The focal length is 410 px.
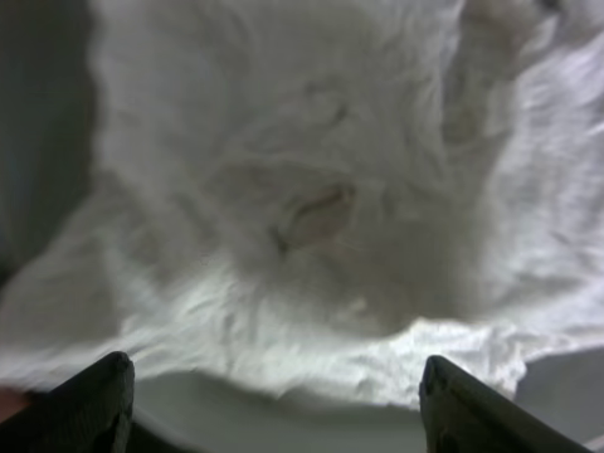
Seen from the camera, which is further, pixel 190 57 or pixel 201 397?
pixel 201 397

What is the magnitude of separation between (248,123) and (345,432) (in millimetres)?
93

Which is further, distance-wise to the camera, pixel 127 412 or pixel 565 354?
pixel 565 354

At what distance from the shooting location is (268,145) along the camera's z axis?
0.101 metres

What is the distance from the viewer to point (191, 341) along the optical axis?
0.106 metres

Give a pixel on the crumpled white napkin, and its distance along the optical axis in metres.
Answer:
(315,189), 0.103 metres

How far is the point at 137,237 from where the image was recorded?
0.101 m

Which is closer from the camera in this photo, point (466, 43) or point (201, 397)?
point (466, 43)

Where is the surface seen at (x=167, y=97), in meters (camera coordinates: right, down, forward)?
(-0.033, -0.031, 0.097)

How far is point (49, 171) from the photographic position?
0.363 feet

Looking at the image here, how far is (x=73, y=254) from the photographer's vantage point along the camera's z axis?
102 mm

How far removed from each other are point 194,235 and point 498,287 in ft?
0.259

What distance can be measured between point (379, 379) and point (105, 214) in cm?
8.7

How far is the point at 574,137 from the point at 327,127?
5.9cm

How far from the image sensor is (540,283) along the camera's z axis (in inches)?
4.31

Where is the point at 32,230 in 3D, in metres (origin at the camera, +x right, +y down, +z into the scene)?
(-0.081, 0.001, 0.117)

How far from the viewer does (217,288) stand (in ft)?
0.340

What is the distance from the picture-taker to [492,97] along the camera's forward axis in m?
0.098
